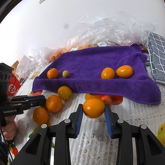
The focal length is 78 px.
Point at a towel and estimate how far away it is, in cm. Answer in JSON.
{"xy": [92, 59], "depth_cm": 29.5}
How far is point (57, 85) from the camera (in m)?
0.189
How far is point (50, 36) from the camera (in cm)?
42.3
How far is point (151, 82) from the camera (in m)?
0.118
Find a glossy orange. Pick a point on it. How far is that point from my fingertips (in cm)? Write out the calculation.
Where the fingertips would meet: pixel (94, 107), depth: about 12.9 cm
Glossy orange: pixel (94, 107), depth: about 10.4 cm
Ahead = object depth - fingertip depth = 10.4 - 12.9 = -2.5 cm
Right of the fingertips: about -0.1 cm
Down from the fingertips: about -0.7 cm
Total distance = sqrt(ahead^2 + right^2 + down^2) = sqrt((-2.5)^2 + (-0.1)^2 + (-0.7)^2) = 2.6 cm
